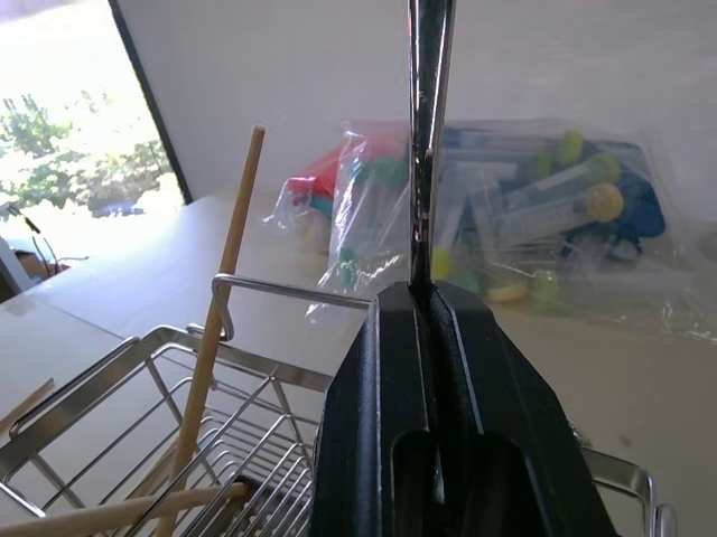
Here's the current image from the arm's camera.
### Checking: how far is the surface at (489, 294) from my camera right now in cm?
39.7

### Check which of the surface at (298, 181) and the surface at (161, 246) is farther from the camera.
surface at (161, 246)

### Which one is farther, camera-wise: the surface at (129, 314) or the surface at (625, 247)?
surface at (129, 314)

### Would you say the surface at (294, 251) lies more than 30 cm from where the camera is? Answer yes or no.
Yes

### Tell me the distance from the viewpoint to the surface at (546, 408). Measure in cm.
6.2

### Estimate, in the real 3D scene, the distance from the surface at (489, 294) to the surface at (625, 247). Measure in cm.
12.2

